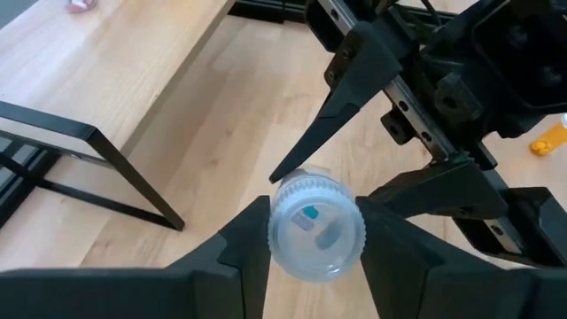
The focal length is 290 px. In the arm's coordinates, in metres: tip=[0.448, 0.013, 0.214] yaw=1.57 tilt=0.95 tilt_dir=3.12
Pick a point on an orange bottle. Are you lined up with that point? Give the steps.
Orange bottle: at (550, 141)
Spot straight below the gripper: (312, 212)
Gap right in the picture: about 0.319 m
Gap up in the picture: about 0.171 m
Picture right, in the arm's axes = (cos(yaw), sin(yaw)) = (cos(1.57), sin(1.57)) = (0.001, 1.000)
Picture up, in the arm's axes = (-sin(yaw), cos(yaw)) = (-1.000, 0.001)
Move = gap right * picture right + gap up * picture up = 0.319 * (0.001, 1.000) + 0.171 * (-1.000, 0.001) = (-0.171, 0.319) m
Goal = tip + move = (0.448, 0.013) + (-0.171, 0.319) = (0.277, 0.332) m
Length of the move = sqrt((-0.171)^2 + 0.319^2) = 0.362 m
Lined up (within 0.02 m)? 0.362 >= 0.02, so no
